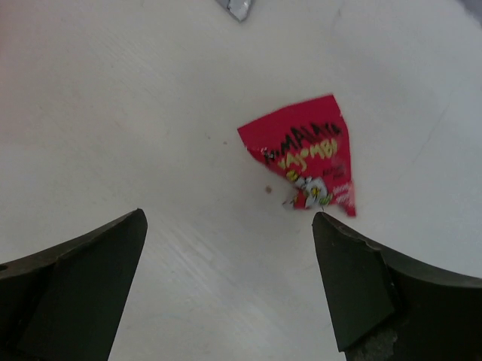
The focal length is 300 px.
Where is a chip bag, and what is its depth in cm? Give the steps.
Pixel: (300, 141)
Edges: (283, 107), (323, 205)
Size in pixels = sqrt((323 - 283)^2 + (205 - 107)^2) = 106 px
True size: about 8.4 cm
Depth = focal length * true size / size in pixels = 300 * 8.4 / 106 = 23.8 cm
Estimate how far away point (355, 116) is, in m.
0.247
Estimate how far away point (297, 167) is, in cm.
22.4
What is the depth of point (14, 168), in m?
0.282
